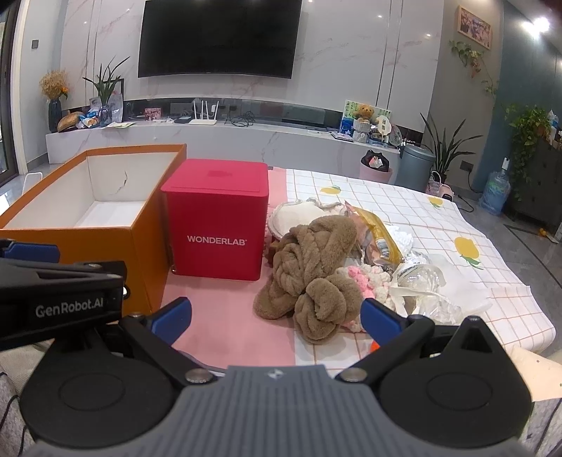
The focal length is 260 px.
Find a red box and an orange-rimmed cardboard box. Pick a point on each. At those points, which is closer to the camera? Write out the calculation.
Red box: at (217, 200), depth ≈ 26.3 cm
Orange-rimmed cardboard box: at (100, 207), depth ≈ 42.1 cm
Compare the depths: 26.3 < 42.1
Answer: red box
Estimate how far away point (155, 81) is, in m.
1.672
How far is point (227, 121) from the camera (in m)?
1.800
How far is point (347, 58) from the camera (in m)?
1.582
